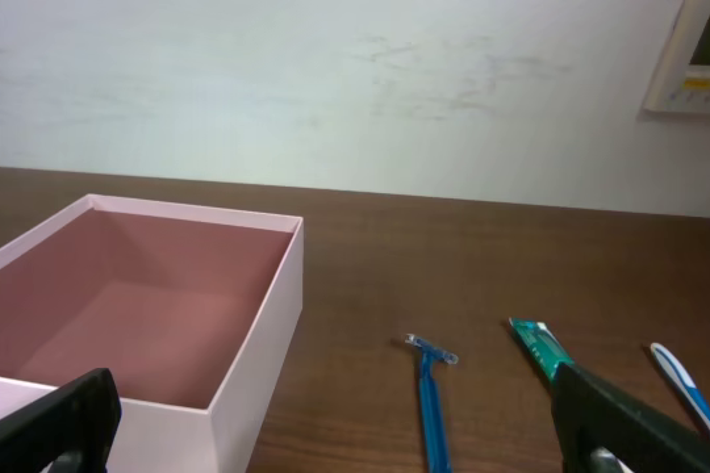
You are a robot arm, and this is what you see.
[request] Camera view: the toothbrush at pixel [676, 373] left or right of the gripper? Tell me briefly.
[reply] For the toothbrush at pixel [676, 373], it's right.
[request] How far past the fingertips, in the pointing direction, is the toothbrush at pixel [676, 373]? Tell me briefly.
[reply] Around 17.8 centimeters to go.
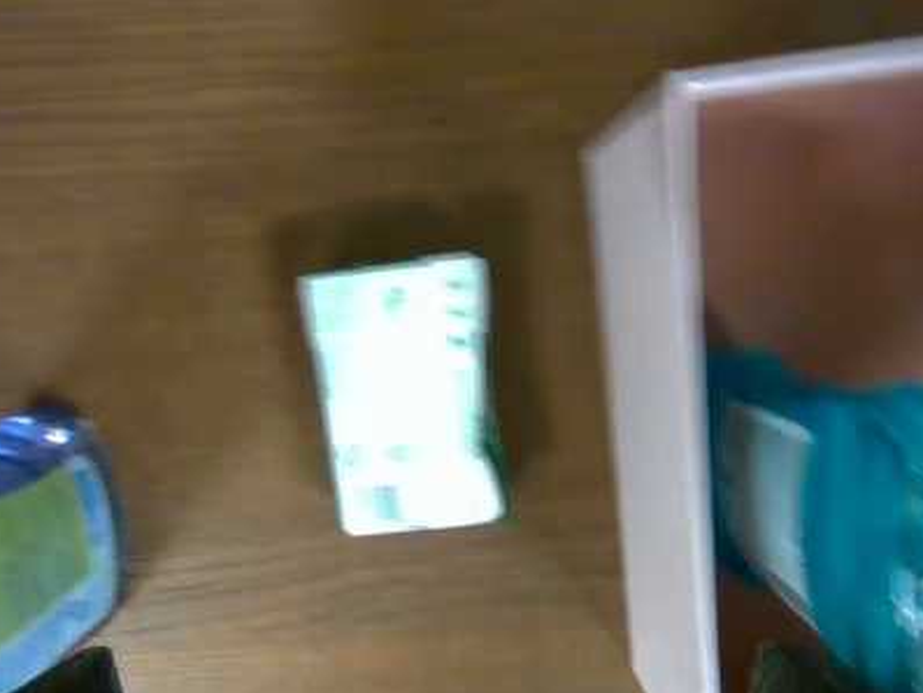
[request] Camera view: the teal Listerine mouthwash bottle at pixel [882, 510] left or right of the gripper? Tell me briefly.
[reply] For the teal Listerine mouthwash bottle at pixel [882, 510], it's right.
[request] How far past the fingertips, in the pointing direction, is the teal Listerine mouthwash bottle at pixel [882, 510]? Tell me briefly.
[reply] Around 5.2 centimeters to go.
